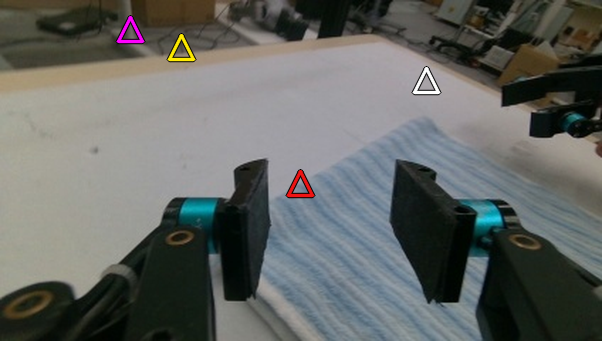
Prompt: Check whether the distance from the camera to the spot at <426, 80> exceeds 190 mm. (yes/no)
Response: Yes.

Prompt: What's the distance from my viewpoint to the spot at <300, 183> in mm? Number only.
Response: 214

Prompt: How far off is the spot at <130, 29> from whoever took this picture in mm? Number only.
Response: 1646

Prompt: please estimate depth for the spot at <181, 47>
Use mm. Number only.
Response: 1883

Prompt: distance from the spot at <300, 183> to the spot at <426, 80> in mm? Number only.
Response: 347

